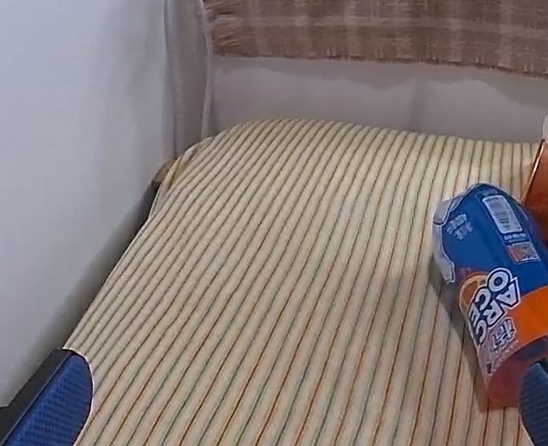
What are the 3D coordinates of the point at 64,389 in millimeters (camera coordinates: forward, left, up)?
(96, 43, -34)

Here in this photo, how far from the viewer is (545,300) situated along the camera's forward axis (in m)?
0.218

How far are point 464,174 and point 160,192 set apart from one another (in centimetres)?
26.3

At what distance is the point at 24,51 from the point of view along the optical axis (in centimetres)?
30.9

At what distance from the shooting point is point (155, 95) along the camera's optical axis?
47.9cm

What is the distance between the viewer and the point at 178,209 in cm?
41.1

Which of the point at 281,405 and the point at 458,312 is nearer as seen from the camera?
the point at 281,405

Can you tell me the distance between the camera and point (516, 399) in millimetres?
234

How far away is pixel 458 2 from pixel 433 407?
0.347 meters

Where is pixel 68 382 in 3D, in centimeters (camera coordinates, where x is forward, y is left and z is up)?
(9.8, 4.3, -3.3)

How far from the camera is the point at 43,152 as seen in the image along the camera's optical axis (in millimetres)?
346

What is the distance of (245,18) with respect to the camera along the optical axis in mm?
486

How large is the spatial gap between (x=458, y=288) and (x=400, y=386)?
0.203 ft

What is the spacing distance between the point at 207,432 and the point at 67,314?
193 mm

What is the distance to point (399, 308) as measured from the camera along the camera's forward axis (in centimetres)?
30.4

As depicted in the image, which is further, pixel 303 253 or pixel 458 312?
pixel 303 253

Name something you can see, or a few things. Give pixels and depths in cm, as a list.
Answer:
- blue can [511,294]: 23.0 cm
- worktop [300,437]: 24.3 cm

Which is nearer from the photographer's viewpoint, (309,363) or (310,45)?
(309,363)
